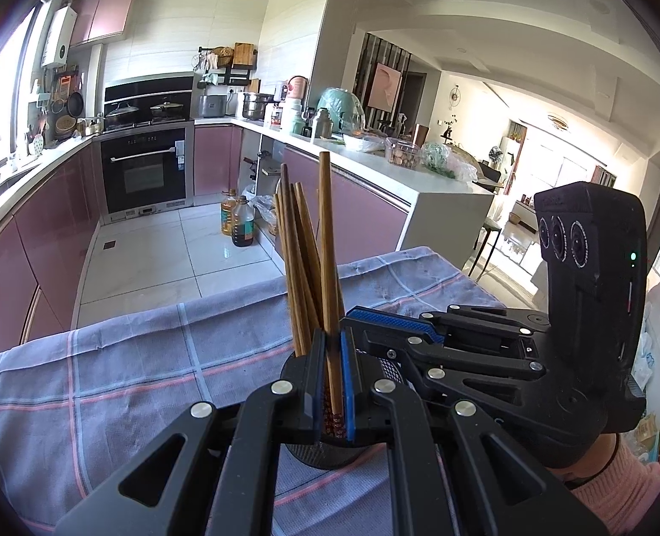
1. I need to know which is nearer the camera, the spot at (504, 248) or the spot at (245, 364). Format: JSON
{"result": "spot at (245, 364)"}
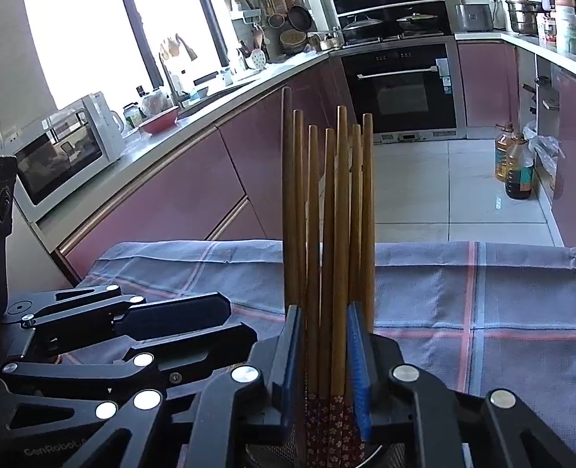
2. I need to know which is nearer the camera, the spot at (205, 108) or the spot at (532, 458). Format: JSON
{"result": "spot at (532, 458)"}
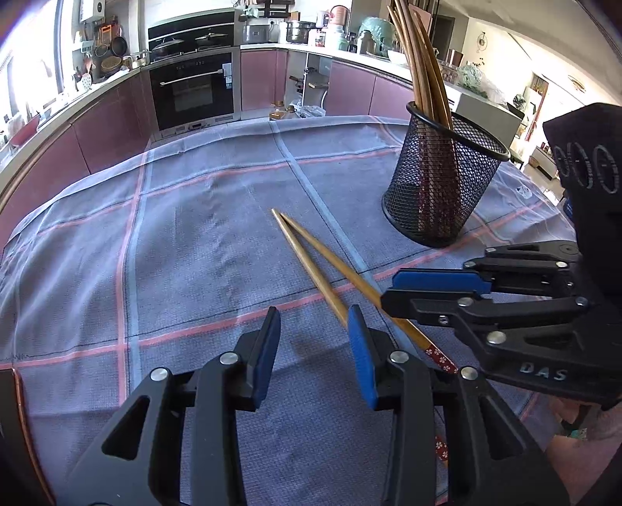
3. I need to know which is nearer the camera, the spot at (152, 316) or the spot at (137, 134). Format: JSON
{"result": "spot at (152, 316)"}
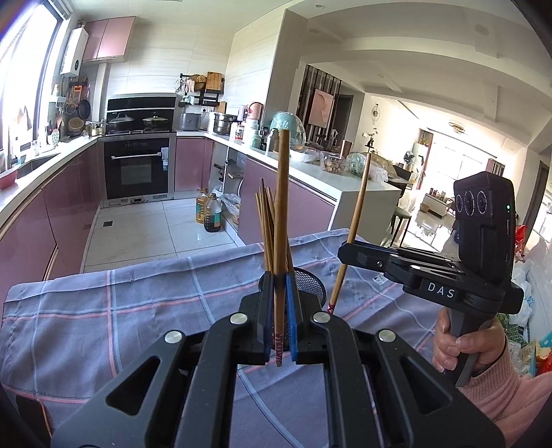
4. I need to know which is nearer the camera, the spot at (124, 177) or the spot at (441, 133). Format: JSON
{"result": "spot at (124, 177)"}
